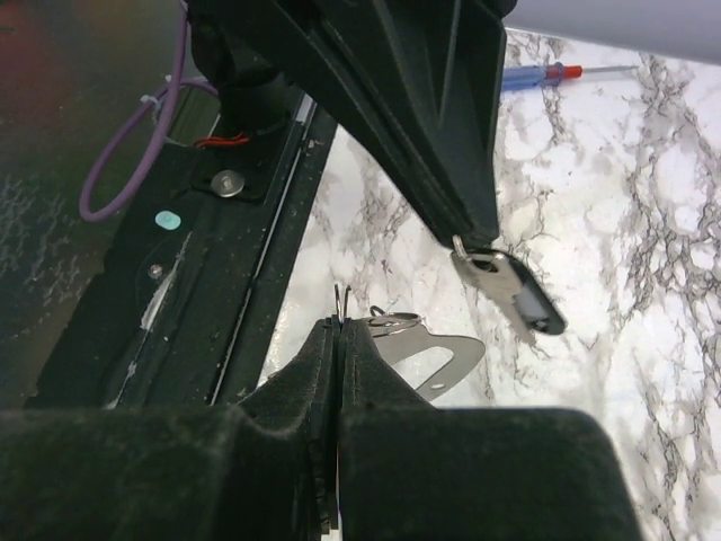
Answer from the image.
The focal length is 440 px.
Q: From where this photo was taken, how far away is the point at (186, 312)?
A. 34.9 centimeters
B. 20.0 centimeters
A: A
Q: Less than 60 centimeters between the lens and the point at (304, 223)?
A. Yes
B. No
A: A
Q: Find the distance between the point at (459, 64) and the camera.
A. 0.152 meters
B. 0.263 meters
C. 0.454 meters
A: A
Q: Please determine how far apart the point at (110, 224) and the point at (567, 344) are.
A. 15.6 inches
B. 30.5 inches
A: A
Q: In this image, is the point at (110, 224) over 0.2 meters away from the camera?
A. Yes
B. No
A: A
